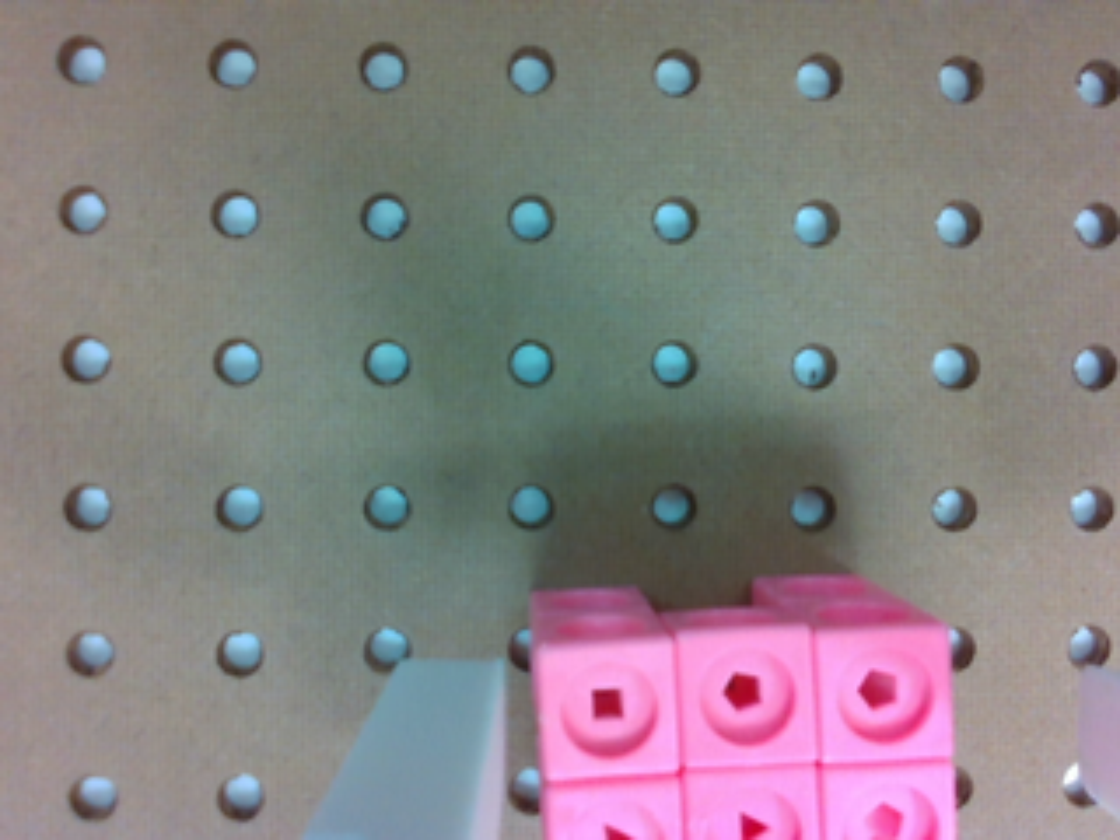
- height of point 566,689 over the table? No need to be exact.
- approx. 4 cm
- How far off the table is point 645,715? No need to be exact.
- approx. 4 cm
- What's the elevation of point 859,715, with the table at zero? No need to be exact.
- approx. 4 cm
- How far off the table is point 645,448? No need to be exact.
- approx. 0 cm
